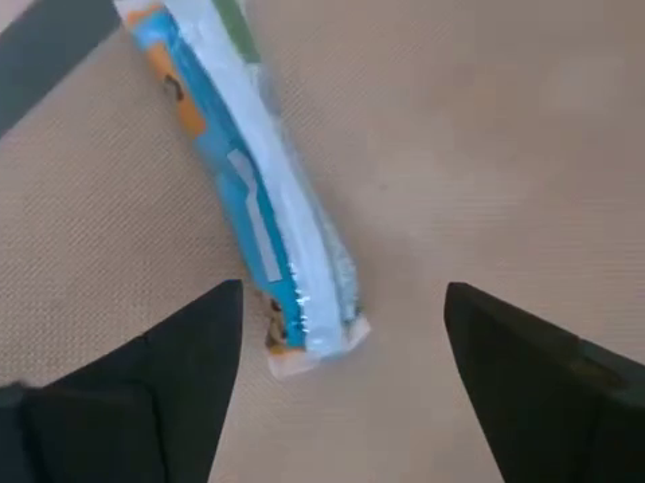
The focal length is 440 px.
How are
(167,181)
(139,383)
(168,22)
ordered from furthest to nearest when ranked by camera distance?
(167,181) > (168,22) > (139,383)

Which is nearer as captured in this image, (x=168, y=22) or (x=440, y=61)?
(x=168, y=22)

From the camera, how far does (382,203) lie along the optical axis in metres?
0.161

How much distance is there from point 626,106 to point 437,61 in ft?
0.249

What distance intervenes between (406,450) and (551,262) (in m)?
0.091

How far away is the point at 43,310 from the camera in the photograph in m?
0.149

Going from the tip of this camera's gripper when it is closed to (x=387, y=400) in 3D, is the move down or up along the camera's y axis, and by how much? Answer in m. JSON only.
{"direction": "down", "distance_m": 0.042}

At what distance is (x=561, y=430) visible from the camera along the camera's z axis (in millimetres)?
68

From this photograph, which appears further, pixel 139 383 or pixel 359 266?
pixel 359 266

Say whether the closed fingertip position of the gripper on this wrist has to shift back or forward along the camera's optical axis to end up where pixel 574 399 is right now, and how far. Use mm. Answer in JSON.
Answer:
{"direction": "back", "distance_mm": 45}

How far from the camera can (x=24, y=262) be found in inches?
5.81

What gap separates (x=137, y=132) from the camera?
0.490 ft

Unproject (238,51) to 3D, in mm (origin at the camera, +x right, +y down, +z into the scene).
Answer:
(-26, -59, 134)

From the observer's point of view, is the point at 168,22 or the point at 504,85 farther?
the point at 504,85

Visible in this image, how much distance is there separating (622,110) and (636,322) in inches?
3.25

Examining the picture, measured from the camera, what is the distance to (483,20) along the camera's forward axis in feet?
0.530

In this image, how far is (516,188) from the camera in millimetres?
167

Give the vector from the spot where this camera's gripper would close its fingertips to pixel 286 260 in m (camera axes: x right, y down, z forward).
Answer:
(-0.016, -0.012, 0.025)

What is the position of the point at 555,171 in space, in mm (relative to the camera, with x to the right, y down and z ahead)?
(88, -27, 168)

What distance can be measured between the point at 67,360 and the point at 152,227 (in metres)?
0.057

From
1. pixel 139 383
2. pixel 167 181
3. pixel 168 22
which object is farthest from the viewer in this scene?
pixel 167 181

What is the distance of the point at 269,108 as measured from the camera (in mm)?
144

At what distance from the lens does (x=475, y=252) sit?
0.167 metres

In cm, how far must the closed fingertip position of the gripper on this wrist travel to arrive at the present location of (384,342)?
6.1

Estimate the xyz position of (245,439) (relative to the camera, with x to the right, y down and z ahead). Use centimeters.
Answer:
(-2.9, 7.4, 16.1)

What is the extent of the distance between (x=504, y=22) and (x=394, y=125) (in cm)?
5.6

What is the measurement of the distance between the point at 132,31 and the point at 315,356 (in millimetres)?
119
